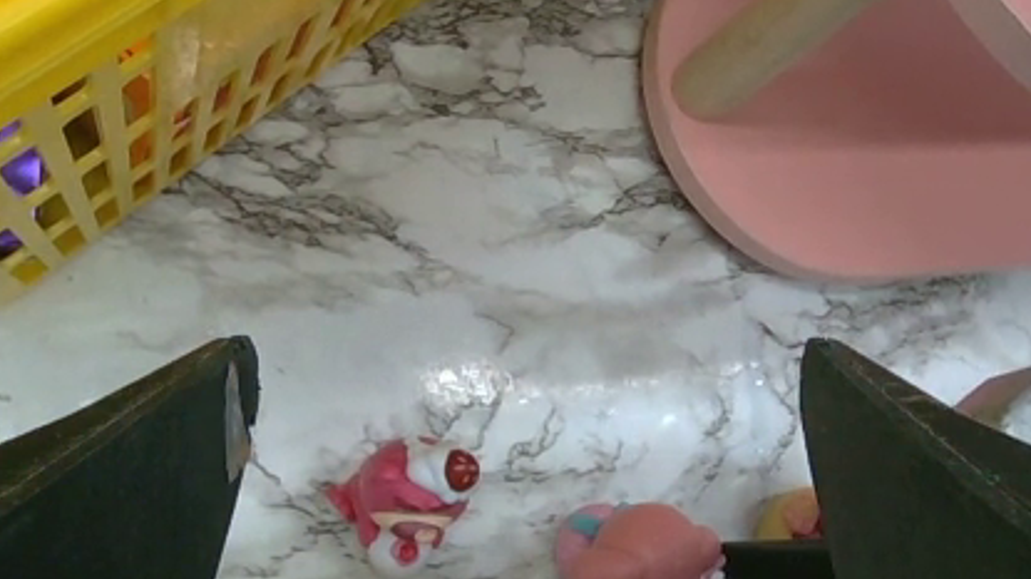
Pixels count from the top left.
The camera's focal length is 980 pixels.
Question: Would tapping the yellow basket at pixel (120, 41) from the left move it closer to the middle of the image?
Answer: yes

Question: A puck slides from the yellow basket at pixel (120, 41) horizontally toward the left border of the image. Will it go over the image's central vertical line?
Answer: no

